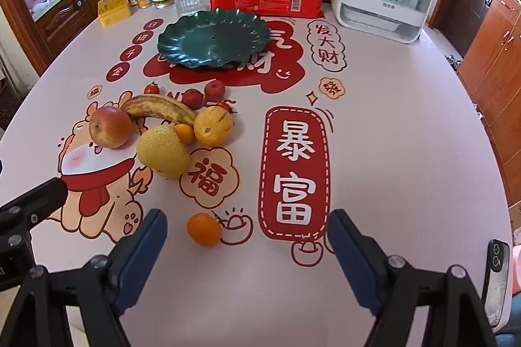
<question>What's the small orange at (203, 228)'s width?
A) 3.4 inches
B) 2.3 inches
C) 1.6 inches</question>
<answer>C</answer>
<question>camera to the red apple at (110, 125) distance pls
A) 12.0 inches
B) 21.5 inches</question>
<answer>A</answer>
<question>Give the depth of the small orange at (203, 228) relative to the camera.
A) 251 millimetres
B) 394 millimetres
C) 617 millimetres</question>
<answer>A</answer>
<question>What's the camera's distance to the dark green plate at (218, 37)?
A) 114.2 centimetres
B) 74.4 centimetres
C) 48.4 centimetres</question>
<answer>C</answer>
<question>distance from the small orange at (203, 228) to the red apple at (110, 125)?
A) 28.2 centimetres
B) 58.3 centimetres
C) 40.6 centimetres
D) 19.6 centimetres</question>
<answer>D</answer>
